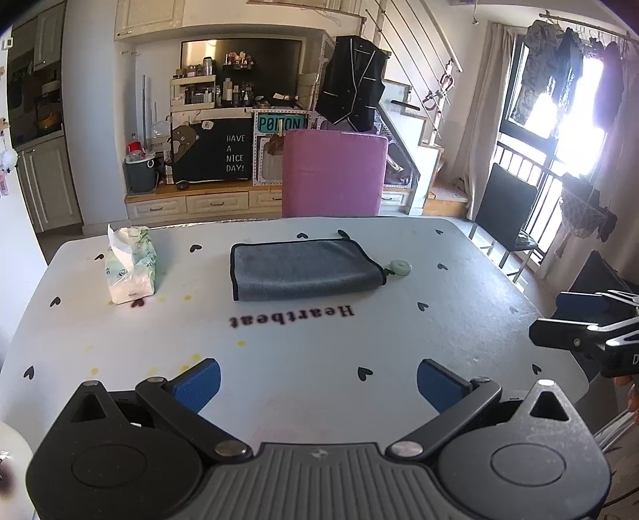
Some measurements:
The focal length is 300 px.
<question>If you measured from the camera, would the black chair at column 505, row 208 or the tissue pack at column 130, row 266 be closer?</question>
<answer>Looks like the tissue pack.</answer>
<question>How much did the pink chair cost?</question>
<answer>Can't tell from the photo</answer>
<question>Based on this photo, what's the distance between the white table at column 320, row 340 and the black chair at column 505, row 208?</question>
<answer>It's about 1.74m.</answer>
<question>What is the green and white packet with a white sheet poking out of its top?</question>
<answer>A pack of tissues</answer>
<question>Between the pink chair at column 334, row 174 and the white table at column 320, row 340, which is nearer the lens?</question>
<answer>I'd say the white table.</answer>
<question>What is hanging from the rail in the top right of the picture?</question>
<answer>Clothes</answer>
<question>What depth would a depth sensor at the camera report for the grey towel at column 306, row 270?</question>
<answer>Roughly 0.60m from the viewpoint.</answer>
